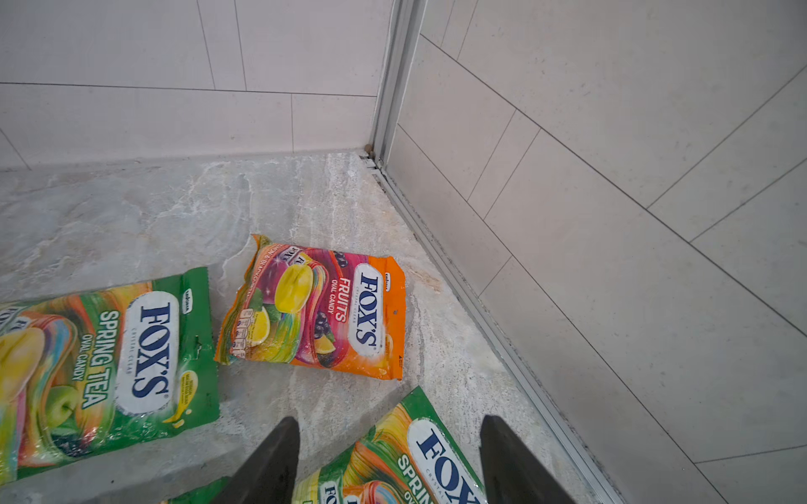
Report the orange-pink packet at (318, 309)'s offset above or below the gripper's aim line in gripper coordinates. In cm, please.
Down: 5.8 cm.
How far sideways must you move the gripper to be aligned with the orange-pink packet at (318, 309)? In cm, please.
Left: 6.2 cm.
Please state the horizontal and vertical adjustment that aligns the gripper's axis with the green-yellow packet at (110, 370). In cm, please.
Left: 19.5 cm and down: 6.0 cm.
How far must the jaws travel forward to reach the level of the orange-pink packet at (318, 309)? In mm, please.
Approximately 156 mm.
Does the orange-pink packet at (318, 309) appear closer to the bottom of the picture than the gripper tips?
No.
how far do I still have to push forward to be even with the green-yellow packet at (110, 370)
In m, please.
Approximately 0.090 m.
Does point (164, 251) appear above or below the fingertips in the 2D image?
Above.
